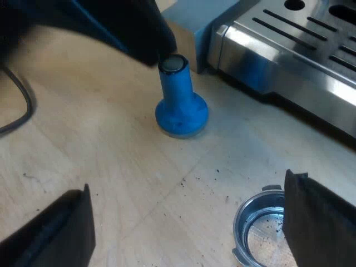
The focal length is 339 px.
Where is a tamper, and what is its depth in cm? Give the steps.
Position in the image: (181, 100)
Edge pixels: (181, 55), (181, 137)
Size in the image = 137 − 55 = 82 px
Actual size ≈ 7.5 cm
Depth = focal length × actual size ÷ size in the image = 339 × 7.5 ÷ 82 = 31.0 cm
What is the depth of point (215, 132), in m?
0.320
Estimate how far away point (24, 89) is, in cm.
37.3
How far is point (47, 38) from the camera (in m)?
0.431
